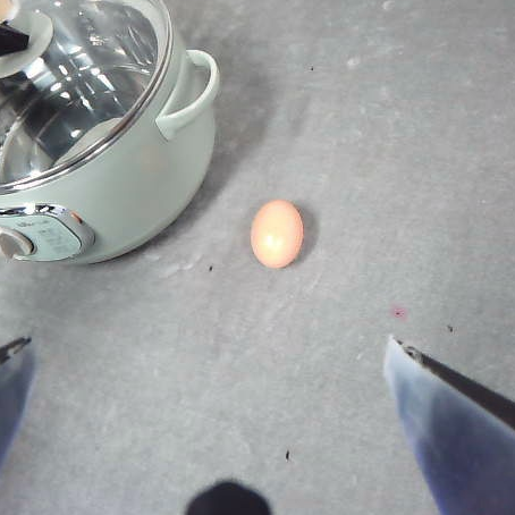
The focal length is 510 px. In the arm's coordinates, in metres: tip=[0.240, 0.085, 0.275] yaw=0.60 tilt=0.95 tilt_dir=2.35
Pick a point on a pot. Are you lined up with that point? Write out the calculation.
Pot: pixel (111, 175)
Spot straight below the gripper: (311, 487)
Error right in the picture ≈ -0.117 m
Error up in the picture ≈ 0.198 m
Picture right, in the arm's axes = (cos(yaw), sin(yaw)) = (cos(0.60), sin(0.60)) = (0.825, 0.565)
Picture up, in the arm's axes = (-sin(yaw), cos(yaw)) = (-0.565, 0.825)
Move = error right × picture right + error up × picture up = -0.117 × (0.825, 0.565) + 0.198 × (-0.565, 0.825) = (-0.208, 0.097) m
Target = tip + move = (0.240, 0.085) + (-0.208, 0.097) = (0.032, 0.182) m
Length of the move = √((-0.208)² + 0.097²) = 0.230 m
Lined up (within 0.02 m)? 0.230 ≥ 0.02, so no
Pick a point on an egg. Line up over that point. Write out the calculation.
Egg: pixel (276, 234)
Spot straight below the gripper: (311, 487)
Error right in the picture ≈ -0.008 m
Error up in the picture ≈ 0.175 m
Picture right, in the arm's axes = (cos(yaw), sin(yaw)) = (cos(0.60), sin(0.60)) = (0.825, 0.565)
Picture up, in the arm's axes = (-sin(yaw), cos(yaw)) = (-0.565, 0.825)
Move = error right × picture right + error up × picture up = -0.008 × (0.825, 0.565) + 0.175 × (-0.565, 0.825) = (-0.105, 0.140) m
Target = tip + move = (0.240, 0.085) + (-0.105, 0.140) = (0.135, 0.225) m
Length of the move = √((-0.105)² + 0.140²) = 0.175 m
Lined up already (within 0.02 m)? 0.175 ≥ 0.02, so no
